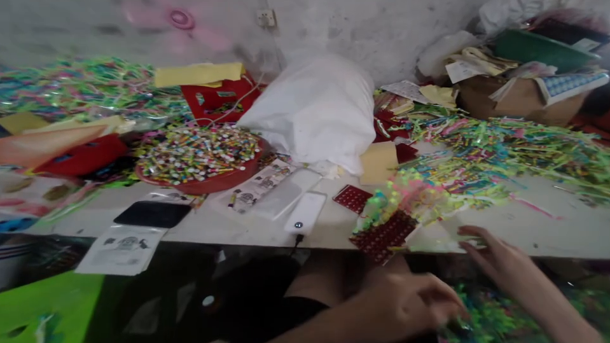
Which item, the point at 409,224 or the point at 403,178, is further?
the point at 409,224

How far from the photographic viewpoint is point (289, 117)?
62.4 cm

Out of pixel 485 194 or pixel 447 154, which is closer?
pixel 485 194

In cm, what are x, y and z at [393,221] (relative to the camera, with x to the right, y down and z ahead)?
(24.3, 18.2, 54.4)

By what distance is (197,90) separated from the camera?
0.856 meters

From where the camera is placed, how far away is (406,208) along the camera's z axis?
504 mm

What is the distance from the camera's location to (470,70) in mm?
664

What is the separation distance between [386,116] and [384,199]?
0.687m

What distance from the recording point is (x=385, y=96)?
41.92 inches

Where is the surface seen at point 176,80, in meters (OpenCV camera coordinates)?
(-0.459, -0.441, 0.770)

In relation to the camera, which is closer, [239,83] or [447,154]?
[447,154]

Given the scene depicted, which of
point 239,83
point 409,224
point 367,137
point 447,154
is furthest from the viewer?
point 239,83

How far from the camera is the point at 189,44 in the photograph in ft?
3.806

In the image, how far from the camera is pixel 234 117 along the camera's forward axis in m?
1.026

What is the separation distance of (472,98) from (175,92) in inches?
67.40

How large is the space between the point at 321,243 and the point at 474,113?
1.031m

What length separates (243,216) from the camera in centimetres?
61.4

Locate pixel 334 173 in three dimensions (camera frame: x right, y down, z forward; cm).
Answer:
(10.7, 1.1, 70.2)

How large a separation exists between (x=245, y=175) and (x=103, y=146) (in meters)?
0.544

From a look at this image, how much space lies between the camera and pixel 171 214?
664mm

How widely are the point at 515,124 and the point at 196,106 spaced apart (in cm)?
137.1

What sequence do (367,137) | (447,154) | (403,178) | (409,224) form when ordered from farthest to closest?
(447,154), (367,137), (409,224), (403,178)

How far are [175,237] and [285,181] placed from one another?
0.319m
